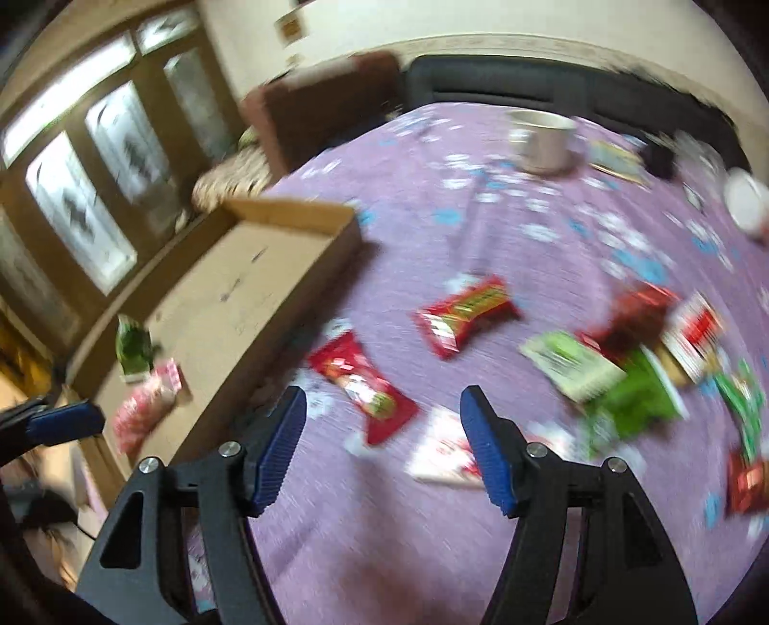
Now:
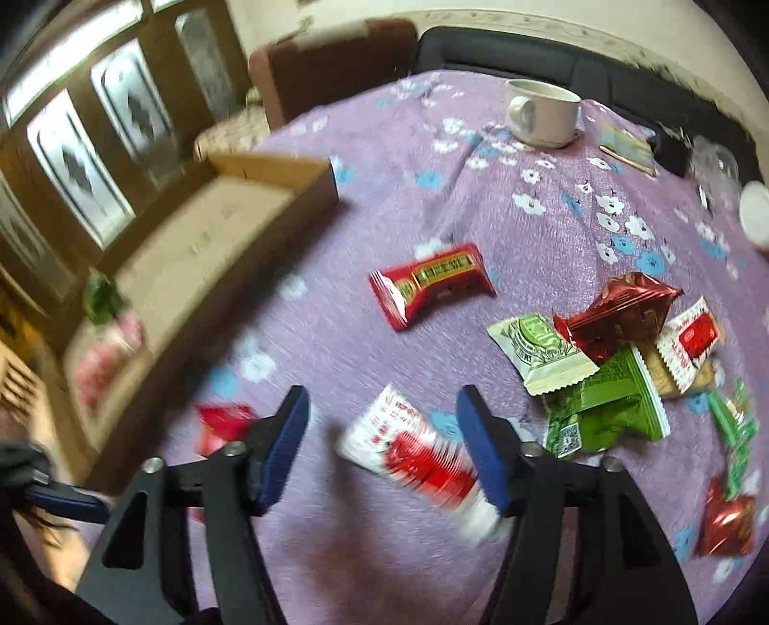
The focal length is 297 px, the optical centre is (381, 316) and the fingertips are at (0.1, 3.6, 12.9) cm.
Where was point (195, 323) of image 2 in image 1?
[243, 367]
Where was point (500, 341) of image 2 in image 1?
[535, 358]
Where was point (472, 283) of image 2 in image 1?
[504, 311]
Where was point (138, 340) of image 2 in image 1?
[177, 385]
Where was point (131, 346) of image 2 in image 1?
[172, 392]
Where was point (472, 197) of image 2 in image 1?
[488, 230]
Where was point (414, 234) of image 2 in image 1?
[442, 270]
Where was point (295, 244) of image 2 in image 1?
[332, 287]
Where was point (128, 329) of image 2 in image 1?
[165, 374]
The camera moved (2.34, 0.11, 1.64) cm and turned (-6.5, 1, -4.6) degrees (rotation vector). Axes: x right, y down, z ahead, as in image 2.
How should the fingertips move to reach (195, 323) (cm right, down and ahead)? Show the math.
In image 1: (243, 367)
Lens distortion: too large to triangulate
Estimated depth ≈ 15.2 cm
Right of the camera ≈ -11.1 cm
Down from the camera ≈ 0.4 cm
Offset = (right, down, depth) − fingertips = (-11.1, 0.4, 15.2) − (0.1, 3.6, 12.9) = (-11.2, -3.2, 2.3) cm
If I closed now, would that point be between the fingertips? no
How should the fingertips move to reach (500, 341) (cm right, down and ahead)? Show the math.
In image 1: (535, 358)
Lens distortion: too large to triangulate
Estimated depth ≈ 13.8 cm
Right of the camera ≈ 5.9 cm
Down from the camera ≈ 1.2 cm
Offset = (right, down, depth) − fingertips = (5.9, 1.2, 13.8) − (0.1, 3.6, 12.9) = (5.8, -2.4, 0.9) cm
If I closed now, would that point be between the fingertips? no
